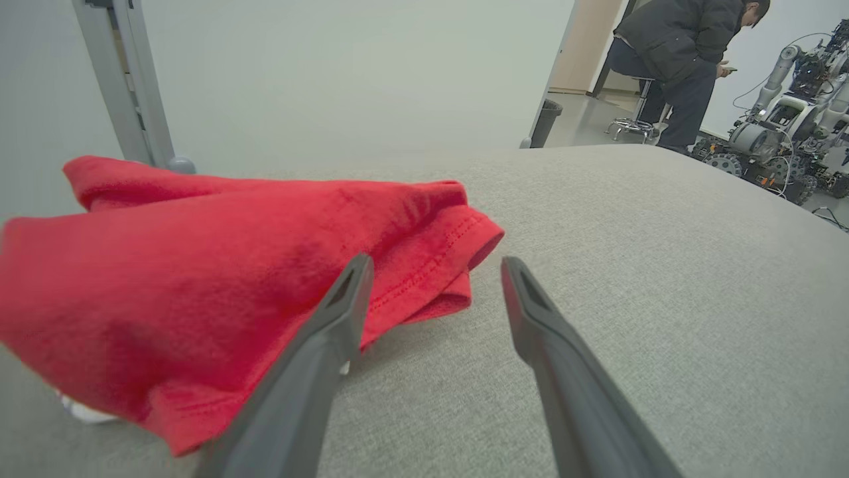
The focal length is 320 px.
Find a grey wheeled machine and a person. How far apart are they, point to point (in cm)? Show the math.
Grey wheeled machine: at (777, 132), depth: about 168.7 cm
Person: at (676, 40), depth: about 174.1 cm
Difference across the image: about 75.3 cm
Depth difference = 174.1 - 168.7 = 5.4 cm
Distance = sqrt(difference across the image^2 + depth difference^2) = sqrt(75.3^2 + 5.4^2) = 75.5 cm
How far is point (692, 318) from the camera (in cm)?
26.0
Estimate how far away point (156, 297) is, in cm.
11.6
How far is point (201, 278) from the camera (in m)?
0.124
